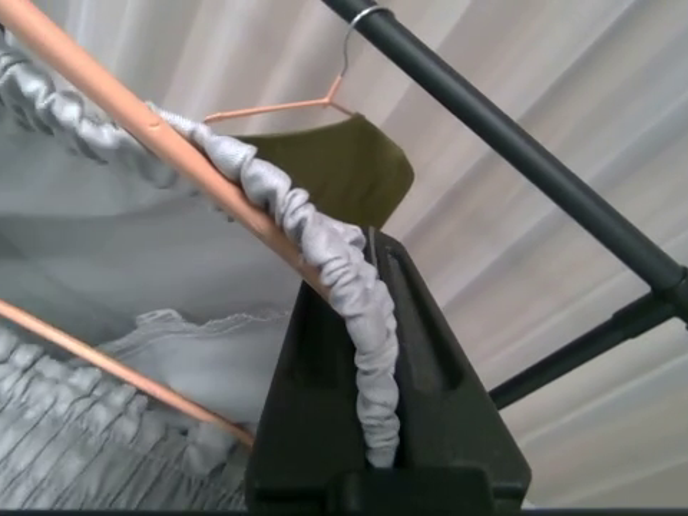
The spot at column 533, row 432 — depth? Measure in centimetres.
Looks like 127.0 centimetres.
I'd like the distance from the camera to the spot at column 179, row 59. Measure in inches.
Close to 45.8 inches.
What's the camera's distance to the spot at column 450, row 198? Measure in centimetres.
It's about 102.7 centimetres away.
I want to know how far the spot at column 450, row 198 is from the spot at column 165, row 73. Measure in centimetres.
Around 80.9 centimetres, point to point.
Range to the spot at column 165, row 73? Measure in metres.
Depth: 1.200 metres.
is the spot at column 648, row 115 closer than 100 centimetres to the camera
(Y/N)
Y
